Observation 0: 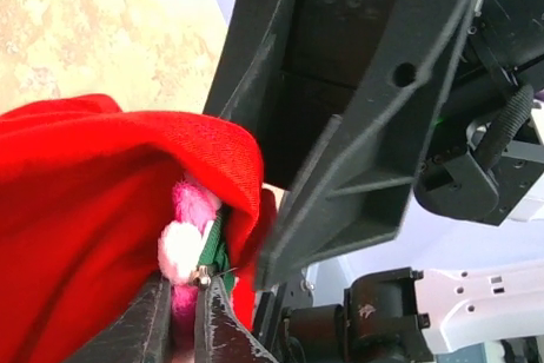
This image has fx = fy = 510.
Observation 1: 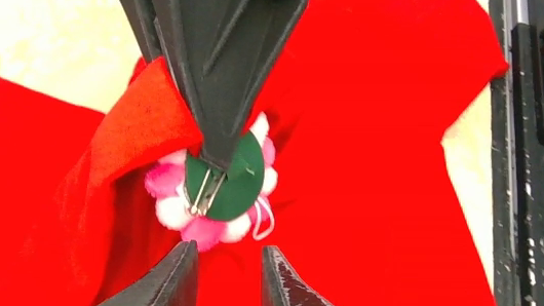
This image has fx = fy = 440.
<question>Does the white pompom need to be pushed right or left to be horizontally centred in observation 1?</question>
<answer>Right</answer>
